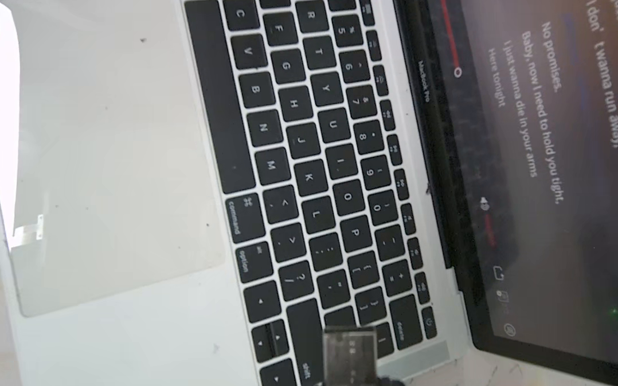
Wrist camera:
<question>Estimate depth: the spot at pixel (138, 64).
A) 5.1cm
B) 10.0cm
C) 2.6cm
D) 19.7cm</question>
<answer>D)</answer>
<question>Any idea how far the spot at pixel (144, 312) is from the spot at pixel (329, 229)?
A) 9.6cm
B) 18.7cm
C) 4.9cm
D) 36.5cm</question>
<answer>A)</answer>
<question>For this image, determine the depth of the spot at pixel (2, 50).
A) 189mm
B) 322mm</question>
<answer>A)</answer>
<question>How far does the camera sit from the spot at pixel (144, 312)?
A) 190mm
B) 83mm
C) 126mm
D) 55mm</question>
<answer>A)</answer>
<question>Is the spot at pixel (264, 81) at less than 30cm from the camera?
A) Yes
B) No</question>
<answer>A)</answer>
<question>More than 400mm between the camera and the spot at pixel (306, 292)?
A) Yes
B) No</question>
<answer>B)</answer>
